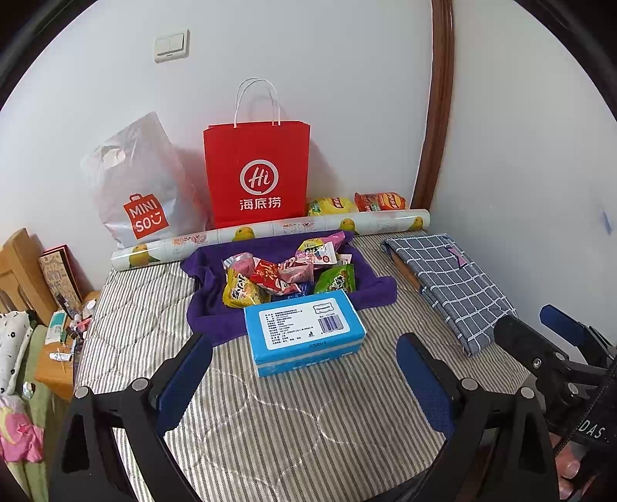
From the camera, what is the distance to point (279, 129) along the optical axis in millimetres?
434

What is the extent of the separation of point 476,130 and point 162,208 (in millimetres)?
877

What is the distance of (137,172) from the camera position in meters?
0.349

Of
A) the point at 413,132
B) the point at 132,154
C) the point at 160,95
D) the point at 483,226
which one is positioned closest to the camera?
the point at 132,154

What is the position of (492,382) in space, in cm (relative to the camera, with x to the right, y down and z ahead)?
(33.5, 20.3, 28.7)

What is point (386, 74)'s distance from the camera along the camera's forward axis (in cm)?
50.0

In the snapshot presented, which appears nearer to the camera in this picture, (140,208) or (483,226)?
(140,208)

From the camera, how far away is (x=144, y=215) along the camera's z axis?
42.7cm

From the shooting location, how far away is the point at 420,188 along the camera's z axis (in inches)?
29.93

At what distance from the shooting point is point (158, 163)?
14.36 inches

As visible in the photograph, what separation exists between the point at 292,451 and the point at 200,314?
0.242 m

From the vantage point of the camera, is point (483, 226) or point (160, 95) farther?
point (483, 226)

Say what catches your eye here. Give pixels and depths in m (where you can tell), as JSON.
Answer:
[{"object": "blue box", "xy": [305, 332], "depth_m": 0.306}, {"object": "patterned roll", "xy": [270, 232], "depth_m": 0.519}, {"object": "red paper bag", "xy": [257, 174], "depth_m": 0.482}, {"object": "folded checked cloth", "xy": [451, 286], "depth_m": 0.443}, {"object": "purple cloth", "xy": [208, 294], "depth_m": 0.399}, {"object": "cluttered wooden stand", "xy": [58, 348]}]

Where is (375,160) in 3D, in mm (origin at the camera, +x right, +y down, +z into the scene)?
(227, -345, 682)

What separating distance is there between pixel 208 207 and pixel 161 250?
0.564 ft

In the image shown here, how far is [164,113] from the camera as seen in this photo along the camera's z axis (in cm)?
41.8

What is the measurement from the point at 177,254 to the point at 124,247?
0.152 m

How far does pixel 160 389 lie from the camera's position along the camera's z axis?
6.2cm
